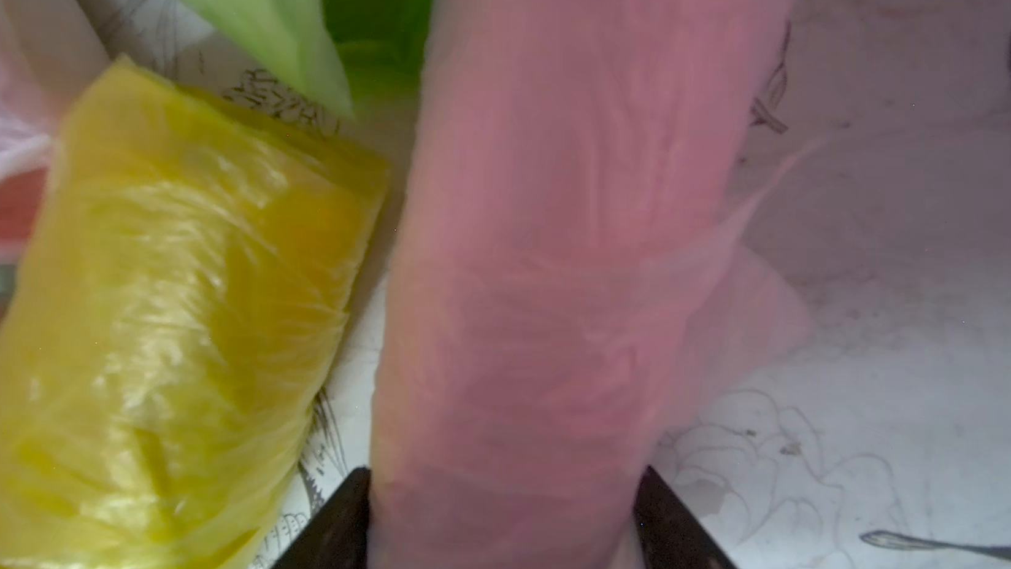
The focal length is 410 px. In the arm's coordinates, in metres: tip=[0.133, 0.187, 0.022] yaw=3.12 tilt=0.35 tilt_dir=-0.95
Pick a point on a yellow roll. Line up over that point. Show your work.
Yellow roll: at (154, 366)
Spot straight below the gripper: (518, 443)
Offset right in the picture ~ -0.059 m
Offset up in the picture ~ 0.035 m
Picture right, in the arm's axes = (cos(yaw), sin(yaw)) = (cos(3.12), sin(3.12)) = (-1.000, 0.022)
Picture up, in the arm's axes = (-sin(yaw), cos(yaw)) = (-0.022, -1.000)
Move = offset right * picture right + offset up * picture up = -0.059 * (-1.000, 0.022) + 0.035 * (-0.022, -1.000) = (0.058, -0.036) m
Target = tip + move = (0.133, 0.187) + (0.058, -0.036) = (0.191, 0.151) m
Distance to move = sqrt(0.058**2 + (-0.036)**2) = 0.068 m
Lined up before the move (within 0.02 m)? 0.068 >= 0.02, so no
